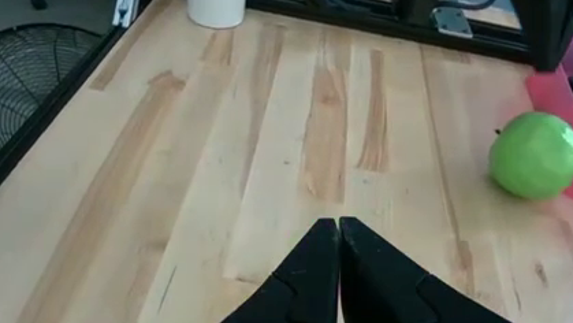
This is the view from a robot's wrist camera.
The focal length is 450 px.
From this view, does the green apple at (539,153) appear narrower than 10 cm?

yes

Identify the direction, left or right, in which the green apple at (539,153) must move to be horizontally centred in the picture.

left

